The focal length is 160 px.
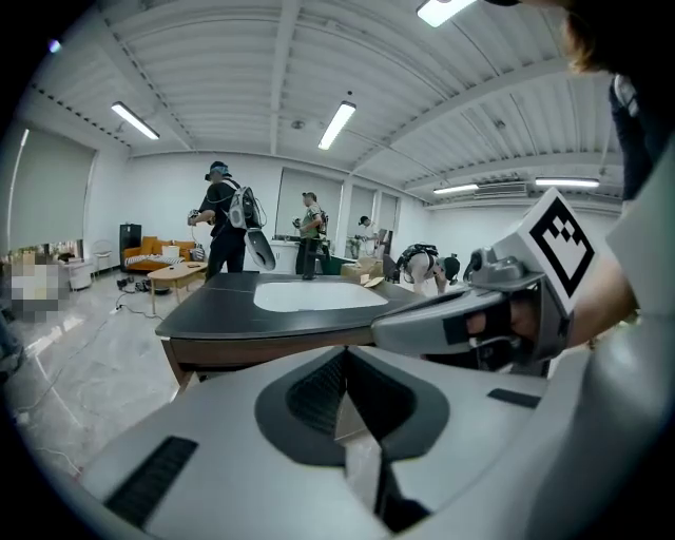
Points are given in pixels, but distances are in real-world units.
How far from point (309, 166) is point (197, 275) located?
3.36 m

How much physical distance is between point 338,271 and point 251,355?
3262 millimetres

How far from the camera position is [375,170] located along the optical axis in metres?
3.66

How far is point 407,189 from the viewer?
406.9cm

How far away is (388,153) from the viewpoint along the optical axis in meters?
2.78

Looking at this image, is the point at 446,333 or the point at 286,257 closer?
the point at 446,333

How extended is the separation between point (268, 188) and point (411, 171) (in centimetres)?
346.7

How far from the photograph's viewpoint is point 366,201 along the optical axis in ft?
14.03

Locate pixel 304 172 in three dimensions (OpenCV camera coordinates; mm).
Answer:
(-865, -2395, 3525)

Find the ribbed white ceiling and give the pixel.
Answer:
(244,63)

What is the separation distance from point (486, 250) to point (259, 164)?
427.0 centimetres

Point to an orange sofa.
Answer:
(147, 255)

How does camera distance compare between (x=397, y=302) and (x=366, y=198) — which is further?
(x=366, y=198)

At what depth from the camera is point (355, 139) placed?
250.1 cm

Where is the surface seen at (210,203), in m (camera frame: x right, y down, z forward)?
(-1.208, -0.624, 1.189)

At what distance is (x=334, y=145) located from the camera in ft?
9.00

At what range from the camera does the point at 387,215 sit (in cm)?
463.3

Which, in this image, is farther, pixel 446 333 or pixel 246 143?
pixel 246 143

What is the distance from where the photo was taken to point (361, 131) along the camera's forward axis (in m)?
2.23
